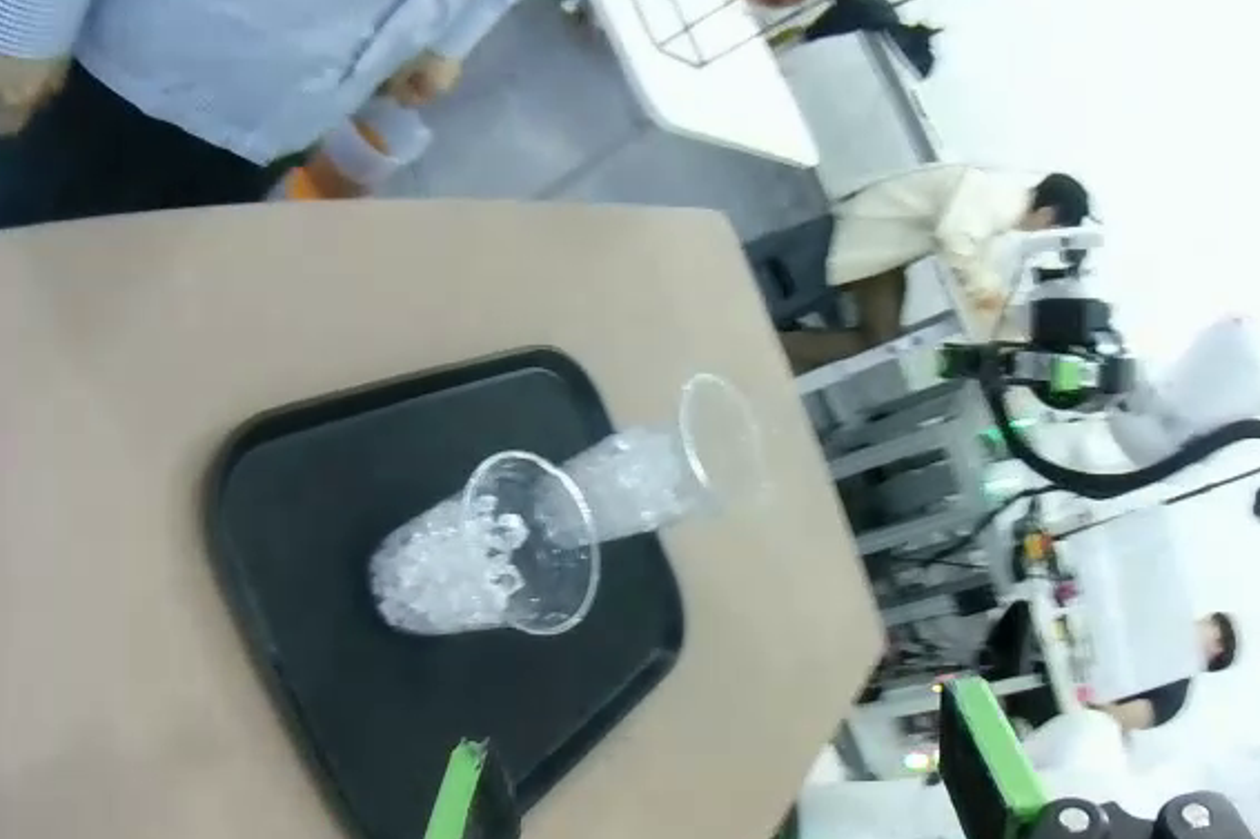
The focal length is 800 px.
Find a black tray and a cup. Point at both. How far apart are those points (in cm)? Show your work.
Black tray: pixel (317, 479), depth: about 40.4 cm
Cup: pixel (475, 564), depth: about 36.0 cm
Difference across the image: about 11.5 cm
Depth difference = 40.4 - 36.0 = 4.4 cm
Distance = sqrt(difference across the image^2 + depth difference^2) = sqrt(11.5^2 + 4.4^2) = 12.3 cm
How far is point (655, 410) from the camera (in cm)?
70.1
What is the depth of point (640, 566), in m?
0.628
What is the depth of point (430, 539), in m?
0.381
